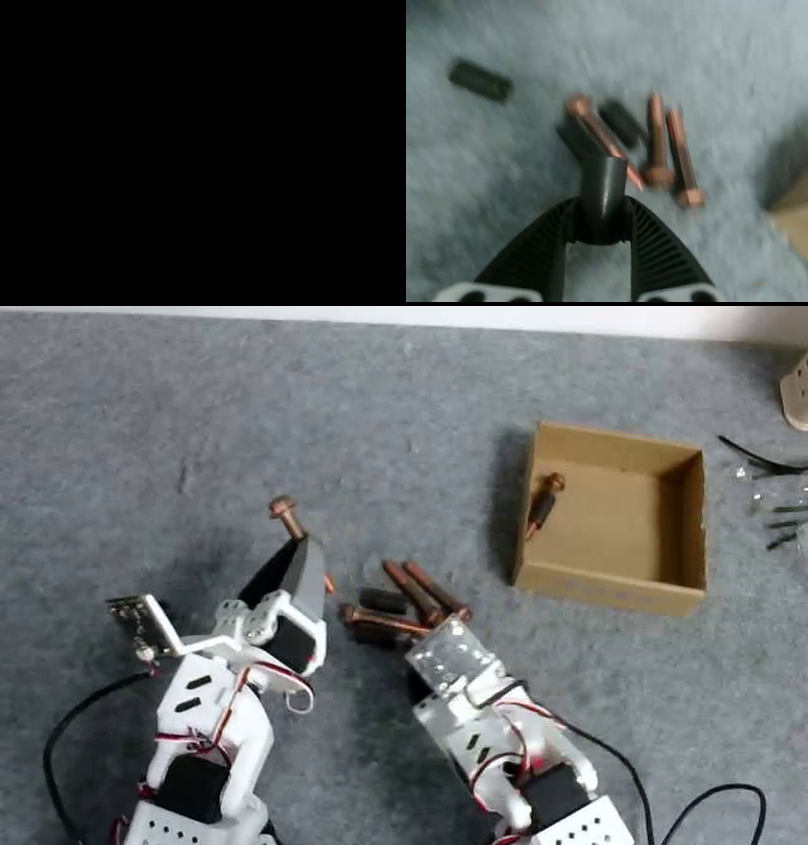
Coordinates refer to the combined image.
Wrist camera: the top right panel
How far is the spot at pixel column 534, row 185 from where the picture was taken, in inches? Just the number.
6.2
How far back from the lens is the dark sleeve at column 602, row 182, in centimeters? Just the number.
12.1
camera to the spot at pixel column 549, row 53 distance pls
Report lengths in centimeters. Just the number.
20.3
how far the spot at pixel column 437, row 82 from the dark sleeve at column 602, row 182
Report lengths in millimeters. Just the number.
129
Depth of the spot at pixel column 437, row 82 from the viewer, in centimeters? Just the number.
17.4
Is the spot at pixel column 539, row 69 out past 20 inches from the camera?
No
